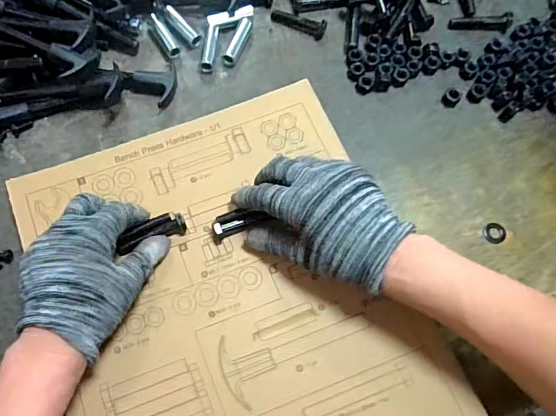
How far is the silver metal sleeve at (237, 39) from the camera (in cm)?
47.3
